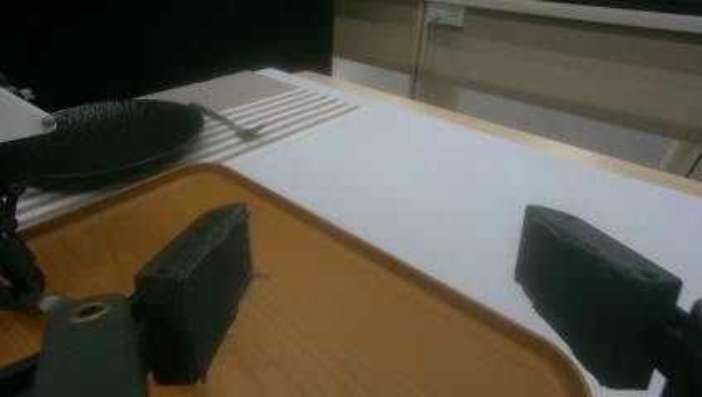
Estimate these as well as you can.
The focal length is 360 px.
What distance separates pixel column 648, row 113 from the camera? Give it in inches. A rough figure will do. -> 50 in.
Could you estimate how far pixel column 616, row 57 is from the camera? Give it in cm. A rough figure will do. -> 125 cm.
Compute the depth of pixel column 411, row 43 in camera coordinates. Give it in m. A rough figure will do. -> 1.59 m.
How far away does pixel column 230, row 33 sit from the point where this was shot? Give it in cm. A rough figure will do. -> 81 cm.
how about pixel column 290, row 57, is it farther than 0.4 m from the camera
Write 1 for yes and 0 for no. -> 1
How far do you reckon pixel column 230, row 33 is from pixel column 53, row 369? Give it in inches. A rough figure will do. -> 35 in.
